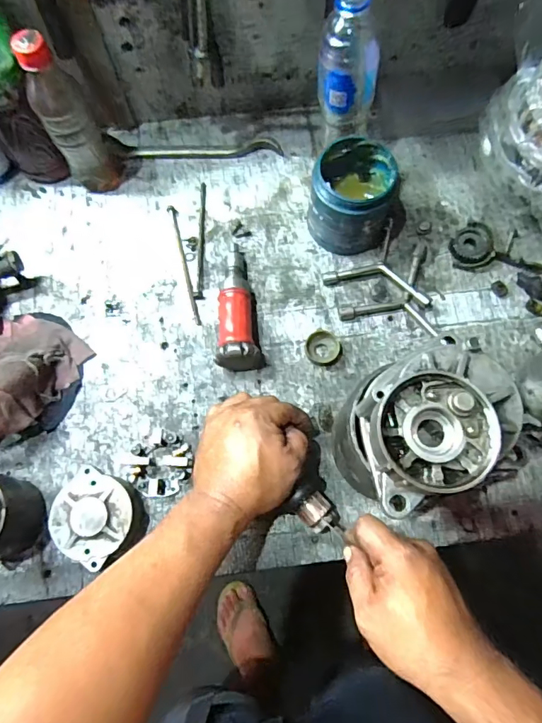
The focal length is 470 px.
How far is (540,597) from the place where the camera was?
143.0 cm

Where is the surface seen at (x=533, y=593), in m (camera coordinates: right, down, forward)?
(0.815, 0.721, 1.447)

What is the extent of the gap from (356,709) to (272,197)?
2.298ft

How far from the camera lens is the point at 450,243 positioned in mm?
577

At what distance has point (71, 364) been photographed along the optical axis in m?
0.534

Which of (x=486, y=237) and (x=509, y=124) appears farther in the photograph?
(x=486, y=237)

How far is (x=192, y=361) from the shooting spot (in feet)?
1.769

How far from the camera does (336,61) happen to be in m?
0.465

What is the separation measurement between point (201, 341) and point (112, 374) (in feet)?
0.354

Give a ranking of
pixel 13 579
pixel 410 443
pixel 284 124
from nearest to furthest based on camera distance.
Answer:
pixel 410 443, pixel 13 579, pixel 284 124

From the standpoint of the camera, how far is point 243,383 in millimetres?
531

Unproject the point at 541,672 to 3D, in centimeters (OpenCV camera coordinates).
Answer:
(81.7, 93.8, 140.4)

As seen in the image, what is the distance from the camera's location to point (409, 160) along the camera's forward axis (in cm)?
61.9

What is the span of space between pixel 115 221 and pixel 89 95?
0.156 meters

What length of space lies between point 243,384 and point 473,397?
0.274m

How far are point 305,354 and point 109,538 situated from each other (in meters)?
0.280

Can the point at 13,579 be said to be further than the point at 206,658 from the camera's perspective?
No

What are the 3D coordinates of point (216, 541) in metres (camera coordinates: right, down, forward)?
(-0.044, 0.146, 0.377)

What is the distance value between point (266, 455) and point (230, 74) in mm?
477

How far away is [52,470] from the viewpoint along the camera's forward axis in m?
0.503

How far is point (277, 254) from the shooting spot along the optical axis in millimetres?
579

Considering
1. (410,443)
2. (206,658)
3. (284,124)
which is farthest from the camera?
(206,658)
